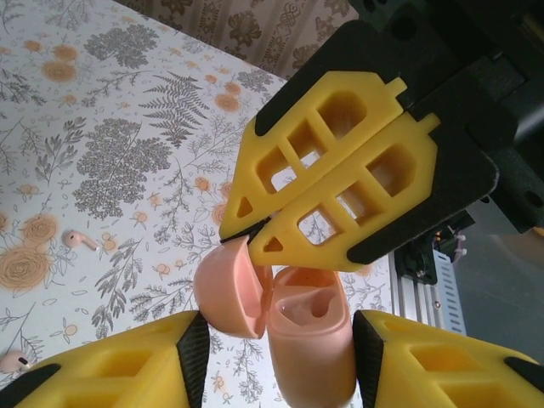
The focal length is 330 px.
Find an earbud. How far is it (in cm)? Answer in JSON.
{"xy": [72, 238], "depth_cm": 33.7}
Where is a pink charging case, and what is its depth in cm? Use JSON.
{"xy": [301, 303], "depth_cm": 9.2}
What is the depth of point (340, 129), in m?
0.090
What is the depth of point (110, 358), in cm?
6.8
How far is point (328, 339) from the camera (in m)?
0.071
